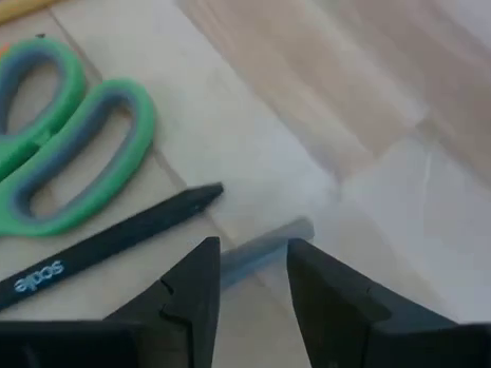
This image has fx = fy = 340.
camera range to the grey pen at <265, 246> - 12.4 cm
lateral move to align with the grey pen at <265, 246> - 0.5 cm right
